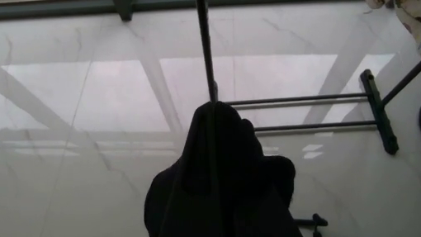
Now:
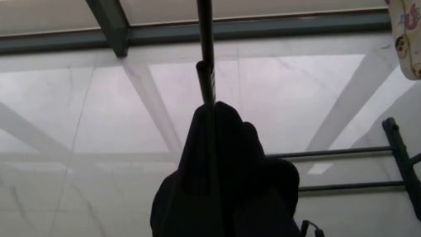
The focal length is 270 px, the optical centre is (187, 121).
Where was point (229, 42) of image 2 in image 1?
[225, 8]
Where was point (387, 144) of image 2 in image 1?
[363, 91]
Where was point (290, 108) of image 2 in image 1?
[279, 64]
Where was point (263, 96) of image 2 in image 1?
[255, 53]
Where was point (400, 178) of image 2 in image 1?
[373, 118]
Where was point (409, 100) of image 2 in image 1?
[384, 56]
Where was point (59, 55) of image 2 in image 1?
[68, 20]
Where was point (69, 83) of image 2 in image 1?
[78, 44]
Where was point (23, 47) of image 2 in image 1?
[35, 12]
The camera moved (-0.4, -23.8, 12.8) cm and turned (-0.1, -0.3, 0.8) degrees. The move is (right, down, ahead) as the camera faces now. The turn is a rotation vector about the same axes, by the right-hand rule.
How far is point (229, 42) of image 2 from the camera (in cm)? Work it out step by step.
In image 1: (225, 8)
Lens distortion: small
Corrected for the turn = (225, 8) rotated by (0.1, 0.3, -0.8) degrees = (225, 7)
Shift in y = 7 - 42 = -35 px
Pixels from centre = 7 - 121 = -114 px
Depth = (focal length * move down - pixels from centre * move ahead) / shift = (270 * (-23.8) - (-114) * 12.8) / (-35) = (-6426 - (-1459.2)) / (-35) = -4966.8 / (-35) = 141.9 cm
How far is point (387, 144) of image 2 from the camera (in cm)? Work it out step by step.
In image 1: (363, 91)
Lens distortion: too large to triangulate
Depth: about 108.2 cm
